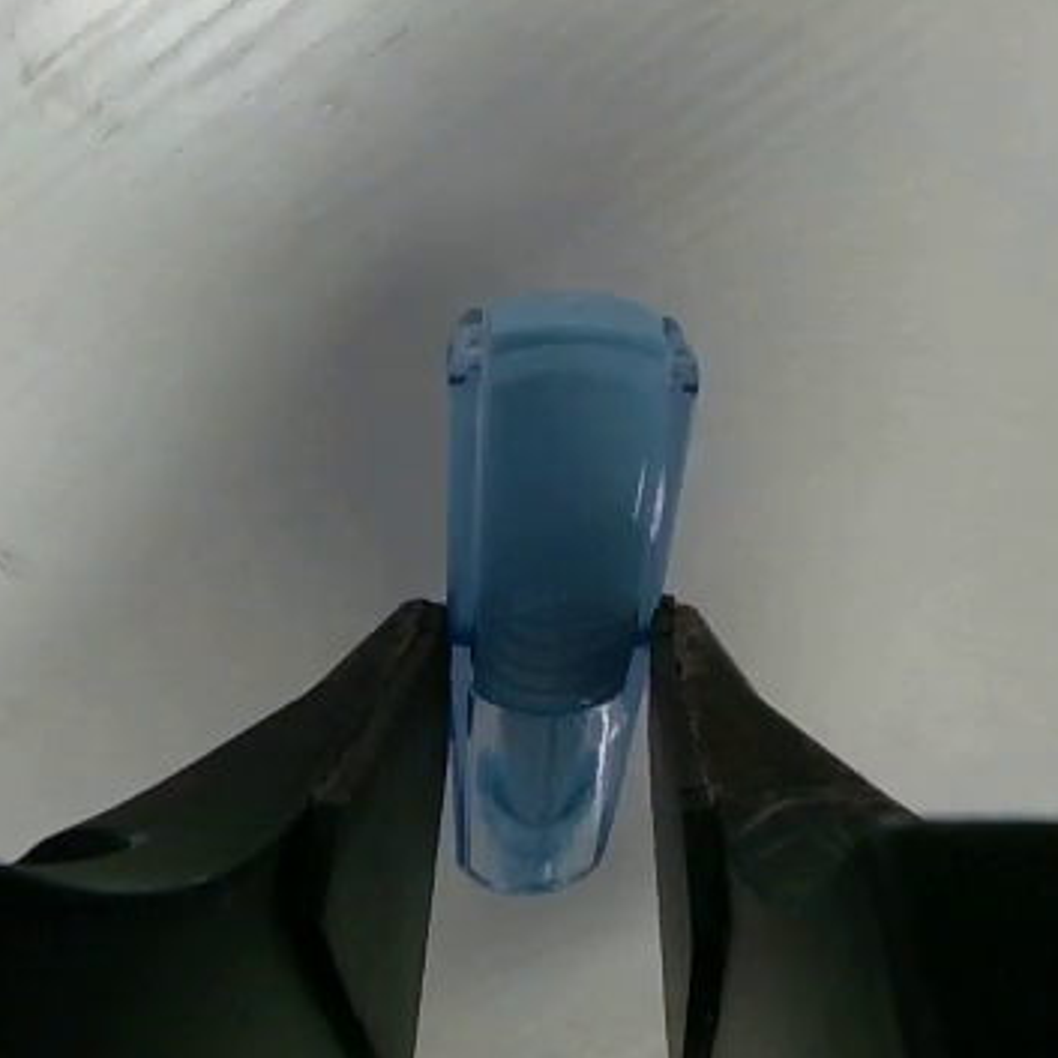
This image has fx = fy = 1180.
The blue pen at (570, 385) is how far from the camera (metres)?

0.123 m

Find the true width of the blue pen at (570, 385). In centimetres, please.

2.5 cm

